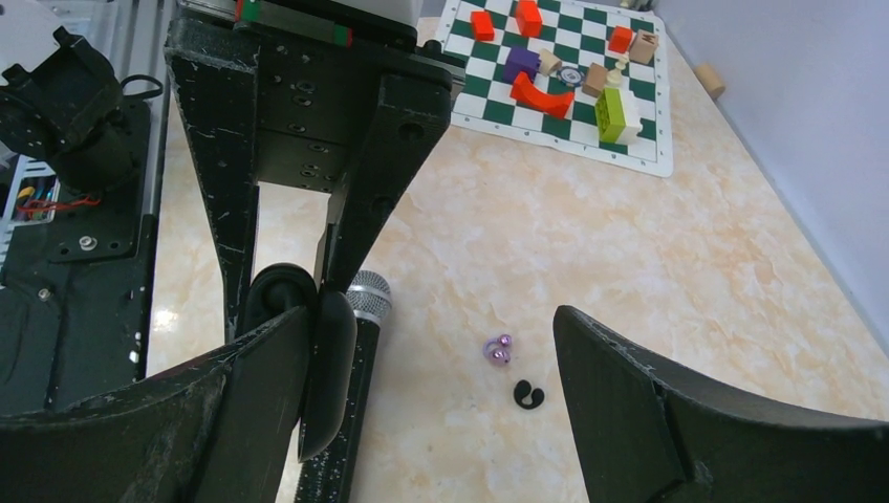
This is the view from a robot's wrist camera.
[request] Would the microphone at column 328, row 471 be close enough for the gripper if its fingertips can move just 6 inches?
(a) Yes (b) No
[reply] b
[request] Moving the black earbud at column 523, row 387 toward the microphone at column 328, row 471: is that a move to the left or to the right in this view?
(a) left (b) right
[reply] a
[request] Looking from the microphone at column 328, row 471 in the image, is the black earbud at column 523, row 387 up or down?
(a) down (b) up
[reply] b
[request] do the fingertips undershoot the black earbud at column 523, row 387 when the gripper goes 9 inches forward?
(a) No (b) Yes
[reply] a
